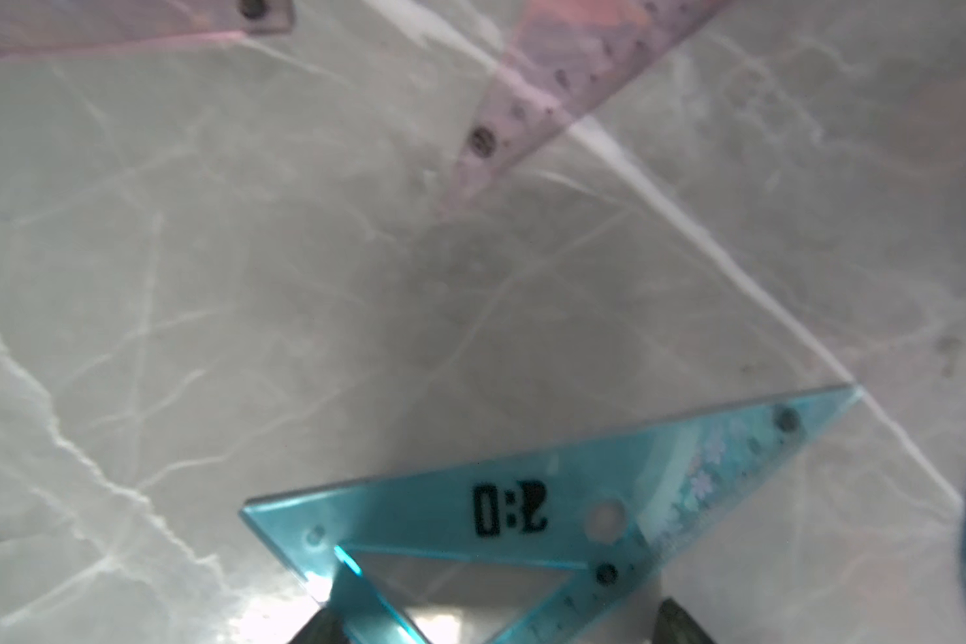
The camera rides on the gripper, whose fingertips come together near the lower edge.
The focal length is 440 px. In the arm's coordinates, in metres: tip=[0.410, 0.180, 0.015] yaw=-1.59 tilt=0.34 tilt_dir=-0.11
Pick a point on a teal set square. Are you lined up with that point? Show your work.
Teal set square: pixel (522, 523)
Where the gripper would land: (491, 626)
Offset right in the picture ≈ 0.007 m
Offset up in the picture ≈ 0.022 m
Picture right, in the arm's axes = (cos(yaw), sin(yaw)) = (cos(-1.59), sin(-1.59)) = (-0.019, -1.000)
Picture up, in the arm's axes = (-sin(yaw), cos(yaw)) = (1.000, -0.019)
Move = offset right * picture right + offset up * picture up = 0.007 * (-0.019, -1.000) + 0.022 * (1.000, -0.019) = (0.022, -0.007) m
Goal = tip + move = (0.410, 0.180) + (0.022, -0.007) = (0.432, 0.173) m
Distance to move = sqrt(0.022^2 + (-0.007)^2) = 0.023 m
Lined up (within 0.02 m)? 0.023 >= 0.02, so no
